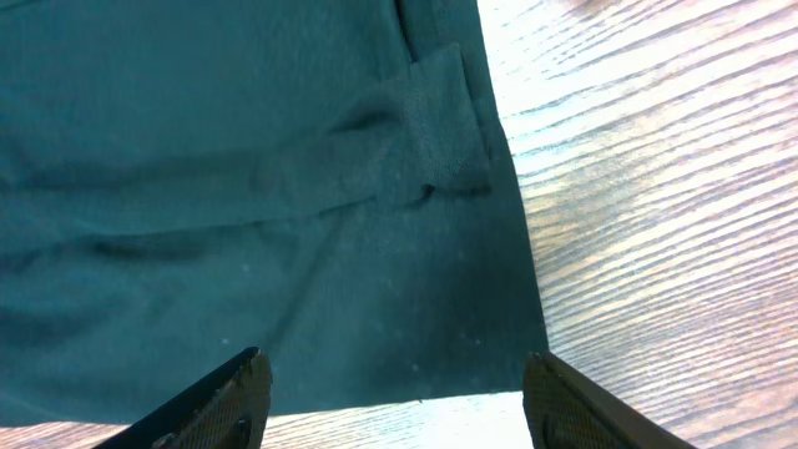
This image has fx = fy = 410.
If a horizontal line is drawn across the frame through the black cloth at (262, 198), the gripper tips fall below it.
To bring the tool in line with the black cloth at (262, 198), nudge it left.
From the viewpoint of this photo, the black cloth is 197 mm away.
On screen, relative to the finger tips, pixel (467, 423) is lower.
